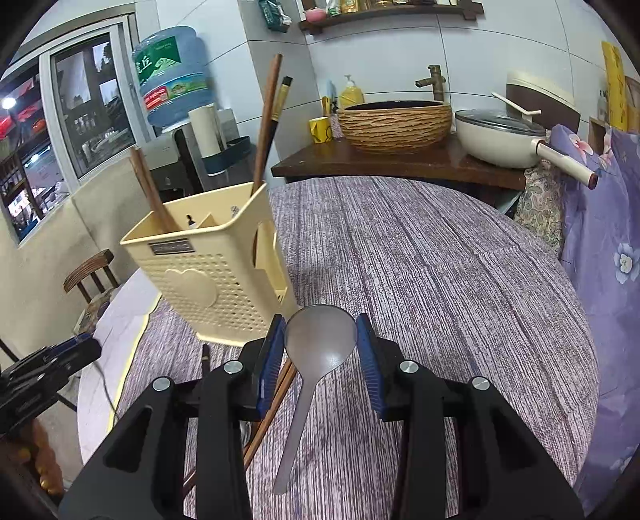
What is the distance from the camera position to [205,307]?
216 mm

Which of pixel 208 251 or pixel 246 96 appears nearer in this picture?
pixel 208 251

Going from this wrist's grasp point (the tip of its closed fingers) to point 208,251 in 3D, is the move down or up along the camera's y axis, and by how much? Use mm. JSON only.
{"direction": "up", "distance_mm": 41}

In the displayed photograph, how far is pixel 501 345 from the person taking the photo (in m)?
0.184

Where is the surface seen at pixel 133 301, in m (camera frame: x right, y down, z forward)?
(-0.349, 0.079, 0.355)

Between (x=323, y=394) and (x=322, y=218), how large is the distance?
0.306 meters

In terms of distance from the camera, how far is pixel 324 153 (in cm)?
79.8

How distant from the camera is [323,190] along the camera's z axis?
0.532 metres

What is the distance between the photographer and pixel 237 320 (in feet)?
0.720

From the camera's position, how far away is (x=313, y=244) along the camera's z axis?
1.233 feet

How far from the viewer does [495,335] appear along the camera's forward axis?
19.3cm

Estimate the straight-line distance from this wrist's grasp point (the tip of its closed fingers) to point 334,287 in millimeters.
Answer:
169

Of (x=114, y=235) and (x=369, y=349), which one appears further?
(x=114, y=235)

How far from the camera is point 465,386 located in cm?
6.6

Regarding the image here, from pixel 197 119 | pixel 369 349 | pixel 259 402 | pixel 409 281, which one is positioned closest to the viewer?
pixel 259 402

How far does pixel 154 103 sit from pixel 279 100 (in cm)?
80.0

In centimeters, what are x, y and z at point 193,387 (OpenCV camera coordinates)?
(-4.5, 4.6, 7.0)

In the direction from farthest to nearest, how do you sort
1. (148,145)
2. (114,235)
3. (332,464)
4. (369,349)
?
1. (114,235)
2. (148,145)
3. (332,464)
4. (369,349)

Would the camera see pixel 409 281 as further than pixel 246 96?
No

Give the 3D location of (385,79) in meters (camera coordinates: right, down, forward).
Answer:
(0.267, -0.749, 0.803)

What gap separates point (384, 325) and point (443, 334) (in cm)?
6.3

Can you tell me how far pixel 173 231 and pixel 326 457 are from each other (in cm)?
26.0

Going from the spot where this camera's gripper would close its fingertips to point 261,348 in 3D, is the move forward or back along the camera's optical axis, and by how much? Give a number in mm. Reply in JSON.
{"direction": "back", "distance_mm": 36}

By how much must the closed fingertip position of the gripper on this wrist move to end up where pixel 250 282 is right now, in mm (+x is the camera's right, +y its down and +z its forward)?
(-53, -19, 47)

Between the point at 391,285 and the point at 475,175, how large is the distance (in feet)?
1.494

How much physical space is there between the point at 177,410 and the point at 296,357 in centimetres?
6.1

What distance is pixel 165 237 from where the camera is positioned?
15.5cm
